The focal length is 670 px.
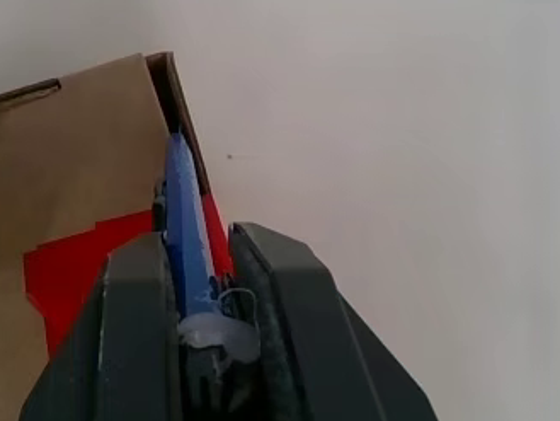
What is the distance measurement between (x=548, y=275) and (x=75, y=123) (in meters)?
0.163

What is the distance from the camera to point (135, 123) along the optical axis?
0.159 metres

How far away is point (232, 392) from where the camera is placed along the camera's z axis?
0.069 m

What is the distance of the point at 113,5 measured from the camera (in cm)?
27.3

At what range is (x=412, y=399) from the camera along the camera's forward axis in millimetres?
67

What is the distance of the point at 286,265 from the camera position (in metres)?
0.082

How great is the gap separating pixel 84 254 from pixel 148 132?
33mm

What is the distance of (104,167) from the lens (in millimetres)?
156

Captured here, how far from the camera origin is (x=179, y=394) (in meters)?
0.063

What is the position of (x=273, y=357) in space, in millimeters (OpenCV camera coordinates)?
(-1, 15, 71)

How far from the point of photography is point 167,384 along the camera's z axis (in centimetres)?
6.2

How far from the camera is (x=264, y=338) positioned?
74 mm

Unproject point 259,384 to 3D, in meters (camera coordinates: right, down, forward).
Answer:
(-0.002, 0.018, 0.071)

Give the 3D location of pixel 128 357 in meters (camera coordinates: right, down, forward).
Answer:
(-0.015, 0.014, 0.065)
